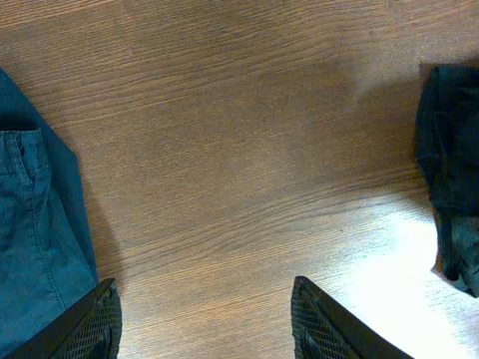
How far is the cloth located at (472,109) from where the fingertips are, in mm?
The cloth located at (472,109) is 357mm away.
